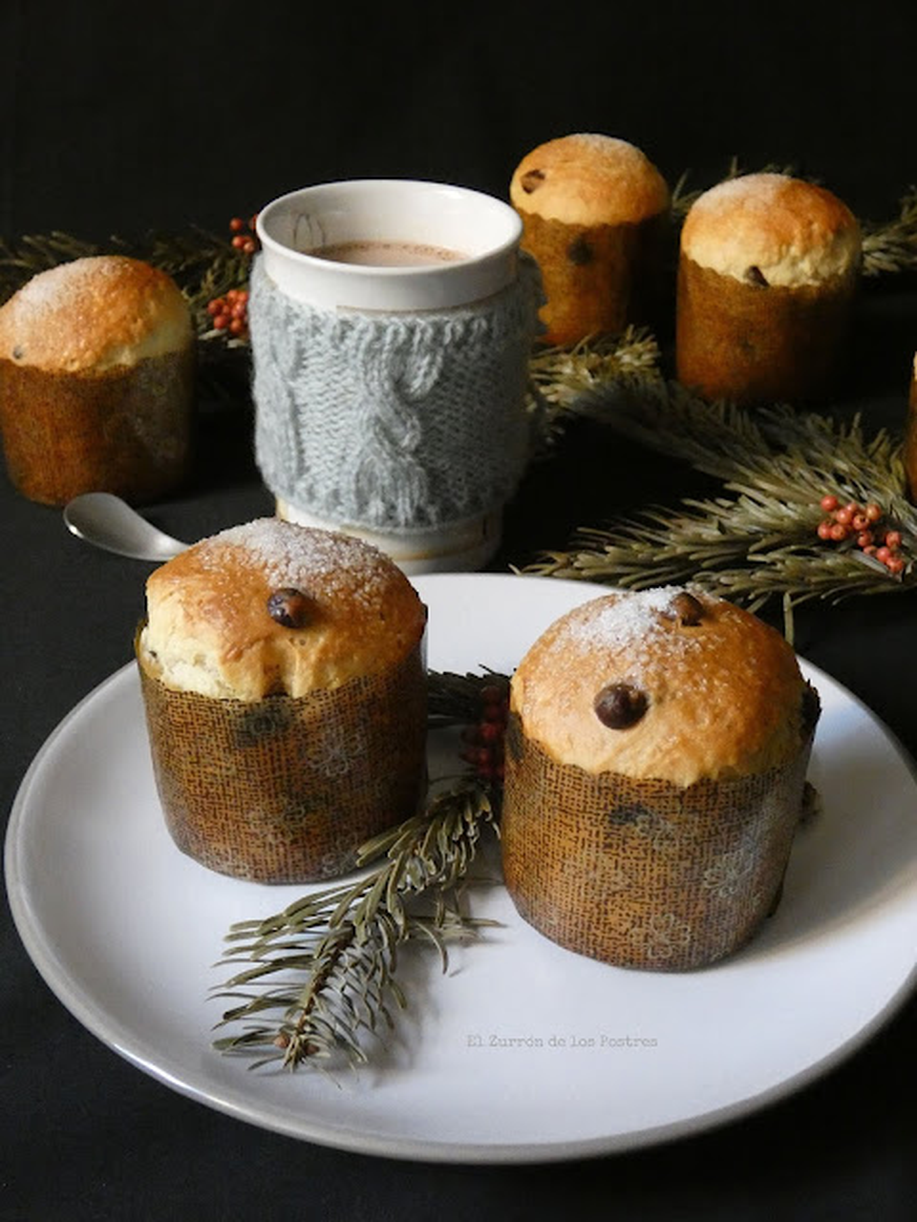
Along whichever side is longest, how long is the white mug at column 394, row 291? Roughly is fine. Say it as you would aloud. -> Twelve centimetres.
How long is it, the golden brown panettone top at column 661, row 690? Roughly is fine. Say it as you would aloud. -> Six centimetres.
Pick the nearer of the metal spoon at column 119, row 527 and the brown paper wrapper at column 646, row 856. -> The brown paper wrapper.
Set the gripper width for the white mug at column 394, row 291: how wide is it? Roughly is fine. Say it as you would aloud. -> Eight centimetres.
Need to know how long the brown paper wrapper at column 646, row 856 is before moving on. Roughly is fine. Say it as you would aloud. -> Six centimetres.
